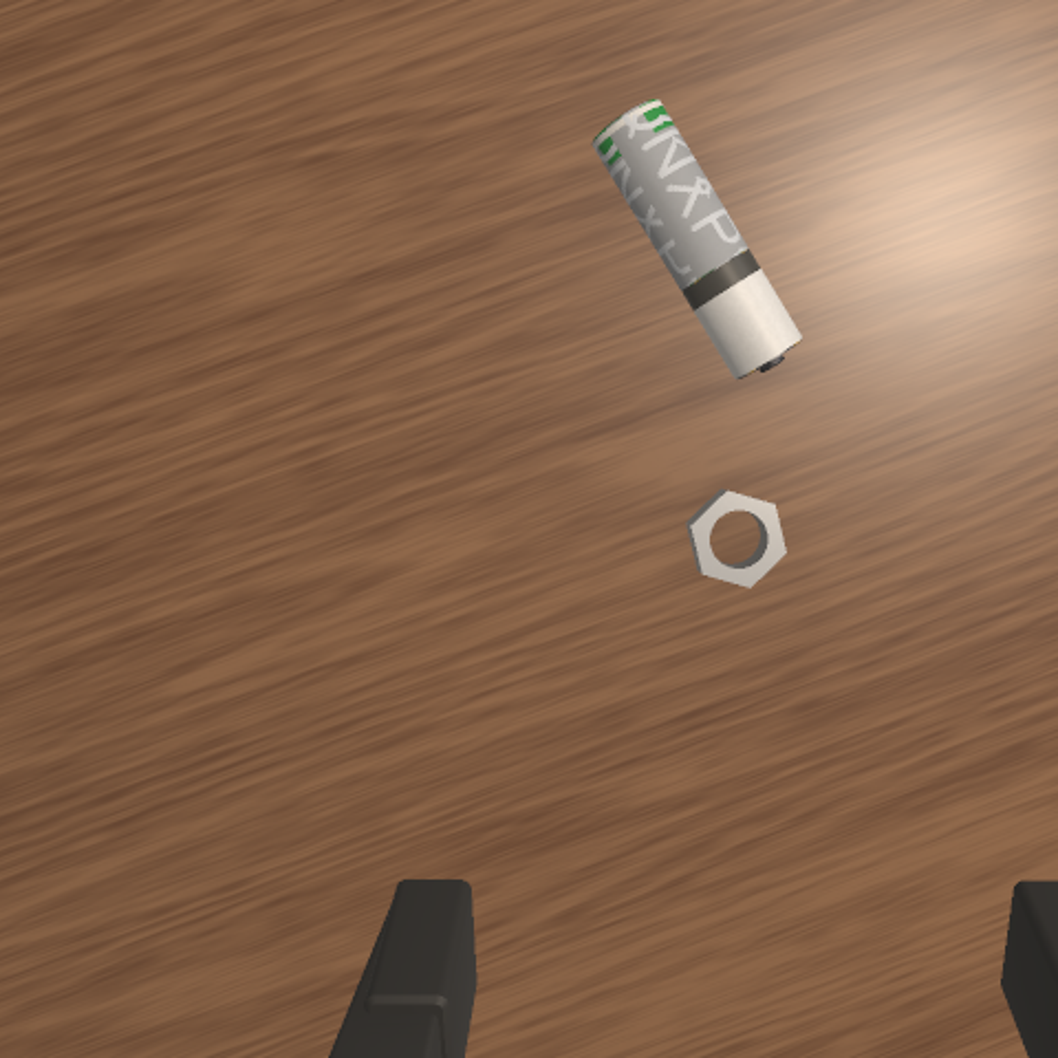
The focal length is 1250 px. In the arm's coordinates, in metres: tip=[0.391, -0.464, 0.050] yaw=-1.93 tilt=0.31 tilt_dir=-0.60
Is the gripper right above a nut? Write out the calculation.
Nut: pixel (759, 556)
Going straight down, the gripper lands at: (640, 682)
Error right in the image: about 0.022 m
Error up in the image: about 0.024 m
Image right, in the arm's axes = (cos(yaw), sin(yaw)) = (cos(-1.93), sin(-1.93)) = (-0.352, -0.936)
Image up, in the arm's axes = (-sin(yaw), cos(yaw)) = (0.936, -0.352)
Move = error right * image right + error up * image up = 0.022 * (-0.352, -0.936) + 0.024 * (0.936, -0.352) = (0.015, -0.029) m
New position = tip + move = (0.391, -0.464) + (0.015, -0.029) = (0.406, -0.493) m
Distance to move = sqrt(0.015^2 + (-0.029)^2) = 0.033 m
Lined up (within 0.02 m)? 0.033 >= 0.02, so no
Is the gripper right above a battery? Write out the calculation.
Battery: pixel (697, 239)
Going straight down, the gripper lands at: (640, 682)
Error right in the image: about 0.009 m
Error up in the image: about 0.081 m
Image right, in the arm's axes = (cos(yaw), sin(yaw)) = (cos(-1.93), sin(-1.93)) = (-0.352, -0.936)
Image up, in the arm's axes = (-sin(yaw), cos(yaw)) = (0.936, -0.352)
Move = error right * image right + error up * image up = 0.009 * (-0.352, -0.936) + 0.081 * (0.936, -0.352) = (0.073, -0.037) m
New position = tip + move = (0.391, -0.464) + (0.073, -0.037) = (0.464, -0.501) m
Distance to move = sqrt(0.073^2 + (-0.037)^2) = 0.082 m
Lined up (within 0.02 m)? 0.082 >= 0.02, so no
